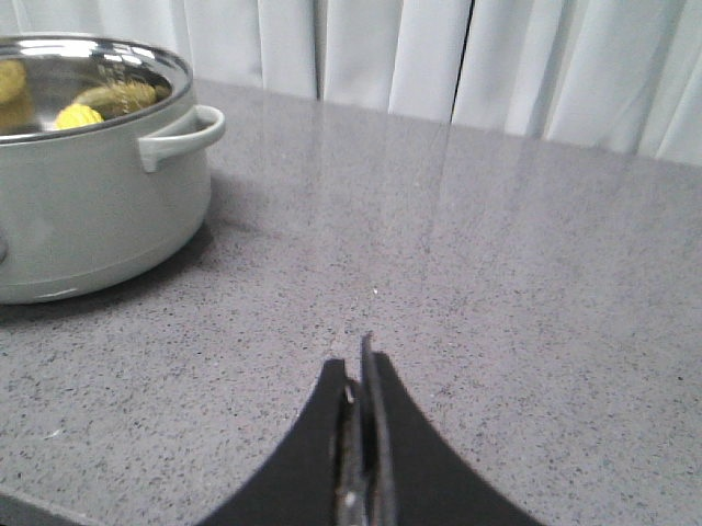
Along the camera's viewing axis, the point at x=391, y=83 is 758 mm out.
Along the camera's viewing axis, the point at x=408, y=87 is 747 mm out.
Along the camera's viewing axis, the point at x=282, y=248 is 476 mm out.
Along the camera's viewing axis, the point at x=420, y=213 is 546 mm out.
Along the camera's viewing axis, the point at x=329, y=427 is 84 mm out.
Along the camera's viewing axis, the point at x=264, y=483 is 70 mm out.
